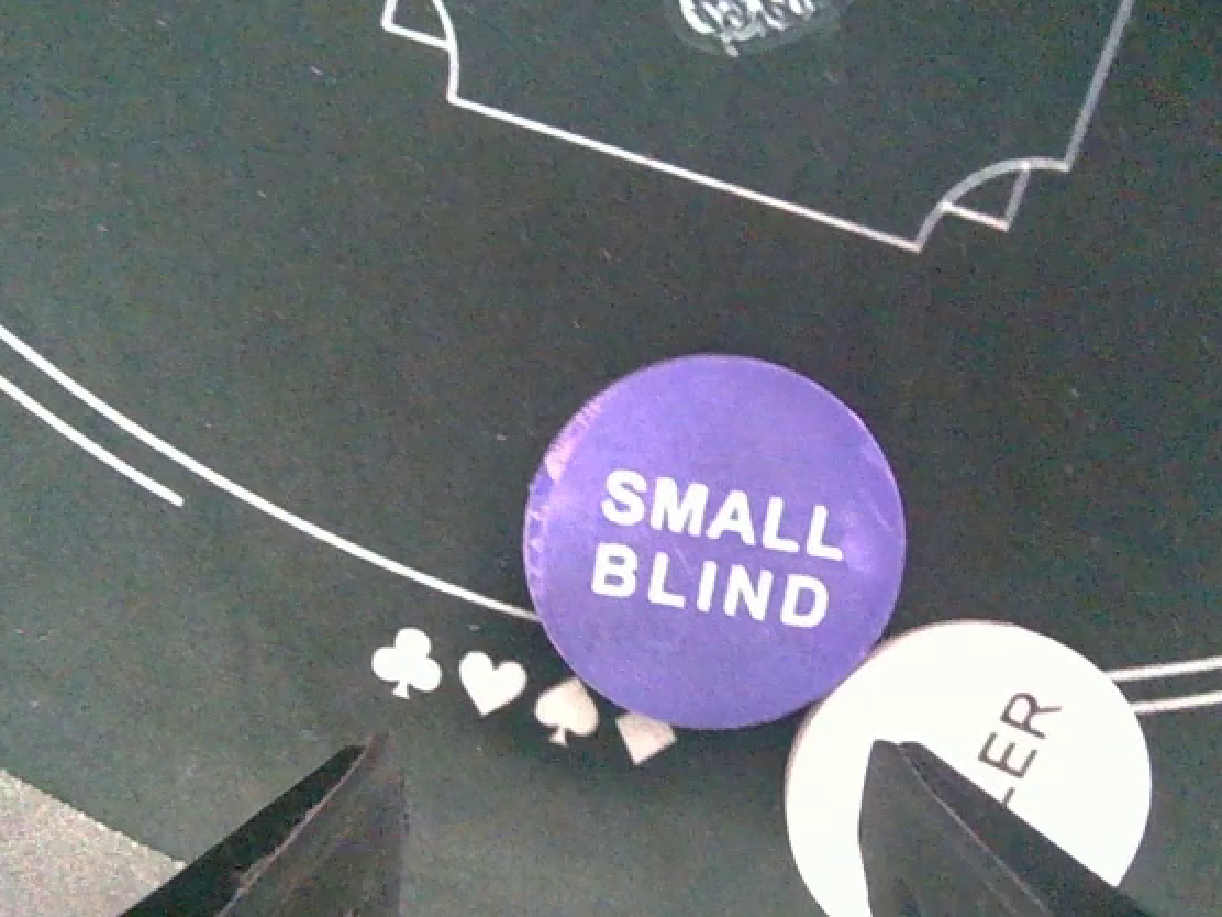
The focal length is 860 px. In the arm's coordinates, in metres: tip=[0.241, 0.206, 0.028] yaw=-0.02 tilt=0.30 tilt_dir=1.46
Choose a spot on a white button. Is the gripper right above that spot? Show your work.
White button: pixel (992, 761)
Spot straight below the gripper: (628, 720)
Offset right in the picture ≈ 0.047 m
Offset up in the picture ≈ -0.006 m
Picture right, in the arm's axes = (cos(yaw), sin(yaw)) = (cos(-0.02), sin(-0.02)) = (1.000, -0.020)
Picture up, in the arm's axes = (-sin(yaw), cos(yaw)) = (0.020, 1.000)
Move = offset right × picture right + offset up × picture up = 0.047 × (1.000, -0.020) + (-0.006) × (0.020, 1.000) = (0.047, -0.007) m
New position = tip + move = (0.241, 0.206) + (0.047, -0.007) = (0.288, 0.199) m
Distance to move = √(0.047² + (-0.007)²) = 0.048 m
Lined up (within 0.02 m)? 0.048 ≥ 0.02, so no
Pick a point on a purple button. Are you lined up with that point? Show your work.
Purple button: pixel (715, 539)
Spot straight below the gripper: (628, 720)
Offset right in the picture ≈ 0.009 m
Offset up in the picture ≈ 0.025 m
Picture right, in the arm's axes = (cos(yaw), sin(yaw)) = (cos(-0.02), sin(-0.02)) = (1.000, -0.020)
Picture up, in the arm's axes = (-sin(yaw), cos(yaw)) = (0.020, 1.000)
Move = offset right × picture right + offset up × picture up = 0.009 × (1.000, -0.020) + 0.025 × (0.020, 1.000) = (0.009, 0.025) m
New position = tip + move = (0.241, 0.206) + (0.009, 0.025) = (0.250, 0.231) m
Distance to move = √(0.009² + 0.025²) = 0.027 m
Lined up (within 0.02 m)? 0.027 ≥ 0.02, so no
